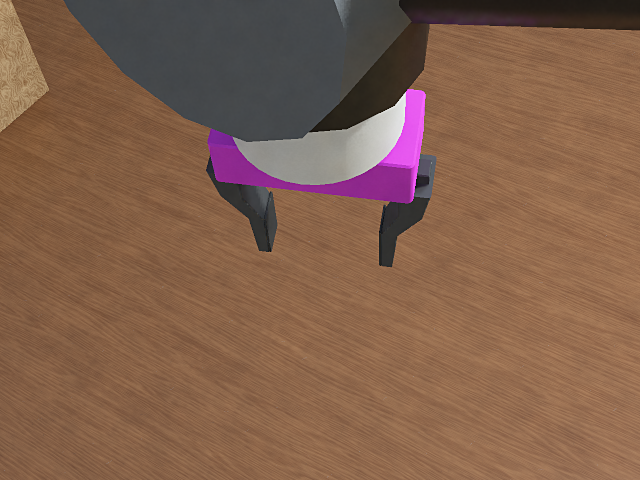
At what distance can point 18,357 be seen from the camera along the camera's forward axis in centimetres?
193.1

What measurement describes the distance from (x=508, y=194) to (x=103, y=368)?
83.6 centimetres

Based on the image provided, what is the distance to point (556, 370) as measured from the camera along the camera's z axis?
1.756 meters

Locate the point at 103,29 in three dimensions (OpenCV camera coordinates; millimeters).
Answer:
(-64, -62, 308)

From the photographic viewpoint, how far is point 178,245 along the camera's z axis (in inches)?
81.24

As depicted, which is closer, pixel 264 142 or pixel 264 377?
pixel 264 142

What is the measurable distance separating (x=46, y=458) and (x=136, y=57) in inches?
62.33

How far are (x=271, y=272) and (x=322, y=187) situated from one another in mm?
1583

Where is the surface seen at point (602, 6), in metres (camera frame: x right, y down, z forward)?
(0.066, -0.054, 0.243)

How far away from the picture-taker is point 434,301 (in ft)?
6.189

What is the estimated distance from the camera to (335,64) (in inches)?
10.19

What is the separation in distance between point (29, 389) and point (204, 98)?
167.8 cm

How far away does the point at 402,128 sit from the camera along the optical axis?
39.0 cm

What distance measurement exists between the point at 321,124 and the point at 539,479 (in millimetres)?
1397

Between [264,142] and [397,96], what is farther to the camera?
[264,142]

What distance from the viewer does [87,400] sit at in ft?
6.054

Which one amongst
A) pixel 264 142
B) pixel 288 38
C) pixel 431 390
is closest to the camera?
pixel 288 38

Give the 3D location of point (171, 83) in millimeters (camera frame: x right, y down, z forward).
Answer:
(-44, -46, 307)

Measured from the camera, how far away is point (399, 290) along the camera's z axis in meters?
1.914

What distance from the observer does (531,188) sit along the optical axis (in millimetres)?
2037

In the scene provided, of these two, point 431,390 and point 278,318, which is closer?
point 431,390

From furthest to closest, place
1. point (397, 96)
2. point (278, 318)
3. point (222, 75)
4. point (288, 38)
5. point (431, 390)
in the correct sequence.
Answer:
point (278, 318) → point (431, 390) → point (397, 96) → point (222, 75) → point (288, 38)

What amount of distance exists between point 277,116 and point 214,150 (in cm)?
11.2
